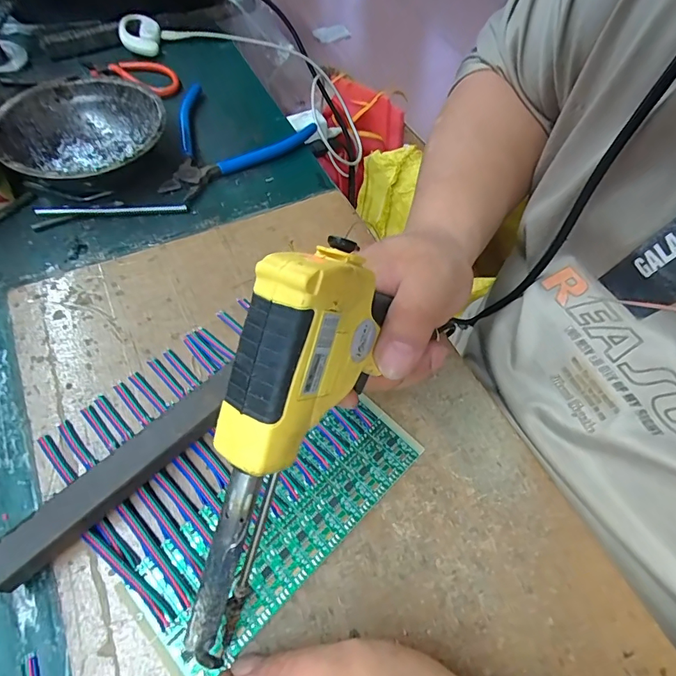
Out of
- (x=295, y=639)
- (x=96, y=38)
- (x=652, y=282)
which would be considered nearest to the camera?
(x=295, y=639)

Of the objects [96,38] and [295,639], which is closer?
[295,639]

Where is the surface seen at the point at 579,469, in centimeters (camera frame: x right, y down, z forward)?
(13.7, 7.4, 24.5)

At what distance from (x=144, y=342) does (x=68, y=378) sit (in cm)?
4.9

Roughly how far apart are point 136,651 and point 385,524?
0.438 feet

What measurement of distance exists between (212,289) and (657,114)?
0.272 m

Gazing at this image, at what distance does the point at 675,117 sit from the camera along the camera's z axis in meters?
0.198

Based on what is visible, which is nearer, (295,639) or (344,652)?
(344,652)

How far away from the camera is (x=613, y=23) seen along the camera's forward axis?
0.740 ft

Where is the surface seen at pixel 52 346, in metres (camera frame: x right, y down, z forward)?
(-0.184, 0.006, 0.283)

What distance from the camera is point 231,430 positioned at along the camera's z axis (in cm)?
16.6

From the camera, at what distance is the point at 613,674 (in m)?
0.209

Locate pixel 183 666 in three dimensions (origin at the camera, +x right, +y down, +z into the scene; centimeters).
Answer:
(-7.2, 15.3, 20.2)

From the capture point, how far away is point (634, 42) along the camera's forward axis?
21.2cm

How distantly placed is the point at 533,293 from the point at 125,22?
0.488 meters

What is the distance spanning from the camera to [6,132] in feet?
1.133

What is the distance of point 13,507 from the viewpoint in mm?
237

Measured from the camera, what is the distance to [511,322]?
305mm

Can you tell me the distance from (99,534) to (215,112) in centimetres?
36.6

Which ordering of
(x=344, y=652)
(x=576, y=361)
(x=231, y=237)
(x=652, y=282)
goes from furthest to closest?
(x=231, y=237)
(x=576, y=361)
(x=652, y=282)
(x=344, y=652)

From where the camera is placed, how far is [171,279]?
1.037 ft

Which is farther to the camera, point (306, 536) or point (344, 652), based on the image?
point (306, 536)

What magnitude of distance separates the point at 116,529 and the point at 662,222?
319 millimetres
